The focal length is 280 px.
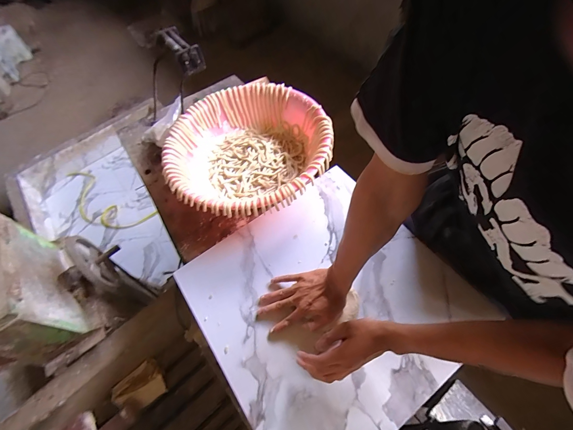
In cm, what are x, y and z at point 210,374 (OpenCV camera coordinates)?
(-24.1, 50.5, 87.6)

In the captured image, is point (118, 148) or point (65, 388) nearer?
point (65, 388)

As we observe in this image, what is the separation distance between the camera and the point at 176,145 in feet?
2.40

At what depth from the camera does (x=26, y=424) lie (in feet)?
2.35

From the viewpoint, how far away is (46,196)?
6.371 feet

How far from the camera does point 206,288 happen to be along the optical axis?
61.2cm

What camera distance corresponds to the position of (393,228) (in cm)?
38.5

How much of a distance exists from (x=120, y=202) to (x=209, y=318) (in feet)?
5.40

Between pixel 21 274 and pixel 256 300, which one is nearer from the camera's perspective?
pixel 256 300

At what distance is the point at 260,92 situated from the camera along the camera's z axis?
80.8 cm

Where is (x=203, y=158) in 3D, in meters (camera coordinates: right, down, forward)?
(-0.240, -0.163, 0.800)

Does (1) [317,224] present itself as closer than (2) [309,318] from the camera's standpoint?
No

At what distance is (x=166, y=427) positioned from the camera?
32.10 inches

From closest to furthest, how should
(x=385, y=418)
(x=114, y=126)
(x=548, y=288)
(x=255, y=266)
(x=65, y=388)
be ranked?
(x=548, y=288)
(x=385, y=418)
(x=255, y=266)
(x=65, y=388)
(x=114, y=126)

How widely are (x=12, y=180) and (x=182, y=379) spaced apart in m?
1.84

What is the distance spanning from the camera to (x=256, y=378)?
51.9 cm

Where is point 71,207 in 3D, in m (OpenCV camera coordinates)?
(-1.505, -0.052, 1.938)

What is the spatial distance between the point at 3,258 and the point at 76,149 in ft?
5.48

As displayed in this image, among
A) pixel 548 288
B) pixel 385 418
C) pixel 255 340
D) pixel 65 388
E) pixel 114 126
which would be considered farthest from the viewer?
pixel 114 126

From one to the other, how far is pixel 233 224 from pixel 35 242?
0.61 meters

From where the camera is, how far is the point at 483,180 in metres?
0.26

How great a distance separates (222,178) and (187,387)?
0.66m

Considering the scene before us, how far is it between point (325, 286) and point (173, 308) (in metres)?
0.56
